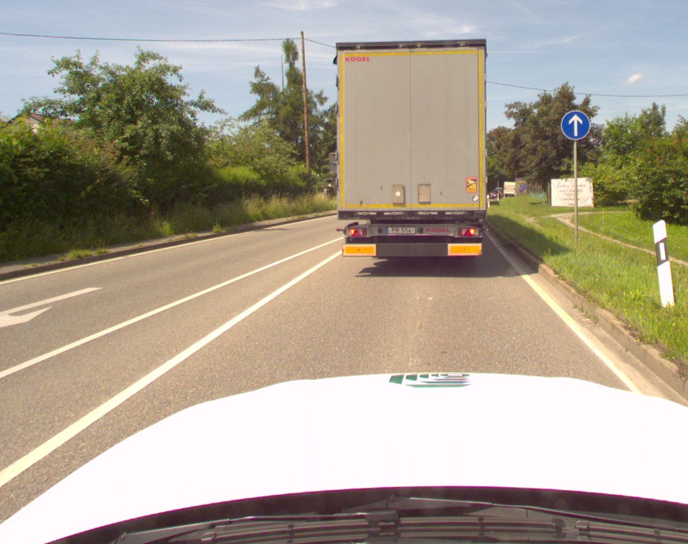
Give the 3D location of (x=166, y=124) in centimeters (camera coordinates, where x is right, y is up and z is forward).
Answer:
(-570, 482, 1679)

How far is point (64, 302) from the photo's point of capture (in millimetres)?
7611

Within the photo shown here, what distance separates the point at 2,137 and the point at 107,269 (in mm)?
3669

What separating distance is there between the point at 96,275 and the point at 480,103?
7523mm

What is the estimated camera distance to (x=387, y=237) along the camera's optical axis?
30.3ft

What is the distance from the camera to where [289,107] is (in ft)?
130

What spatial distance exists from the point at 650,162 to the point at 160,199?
60.3ft

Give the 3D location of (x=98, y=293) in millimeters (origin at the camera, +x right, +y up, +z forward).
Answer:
(-3570, -241, 8240)

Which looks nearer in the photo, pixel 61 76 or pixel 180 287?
pixel 180 287

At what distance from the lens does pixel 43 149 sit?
41.4 ft

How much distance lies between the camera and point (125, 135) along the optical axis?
15.9 meters

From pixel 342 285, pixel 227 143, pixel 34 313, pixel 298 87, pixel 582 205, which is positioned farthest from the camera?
pixel 298 87

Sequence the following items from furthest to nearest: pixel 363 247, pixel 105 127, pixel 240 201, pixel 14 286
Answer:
1. pixel 240 201
2. pixel 105 127
3. pixel 14 286
4. pixel 363 247

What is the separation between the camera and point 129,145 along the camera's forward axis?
16.9 m

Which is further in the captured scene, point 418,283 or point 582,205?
point 582,205

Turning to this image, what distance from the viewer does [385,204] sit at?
27.3 ft

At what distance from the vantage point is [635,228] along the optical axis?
16145mm

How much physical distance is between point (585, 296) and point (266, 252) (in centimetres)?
827

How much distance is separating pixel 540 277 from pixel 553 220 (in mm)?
14894

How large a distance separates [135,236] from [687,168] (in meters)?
18.0

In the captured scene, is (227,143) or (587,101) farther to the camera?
(587,101)

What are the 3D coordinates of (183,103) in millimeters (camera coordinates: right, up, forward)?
(-5453, 5823, 17573)

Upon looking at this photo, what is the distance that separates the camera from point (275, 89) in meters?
40.1
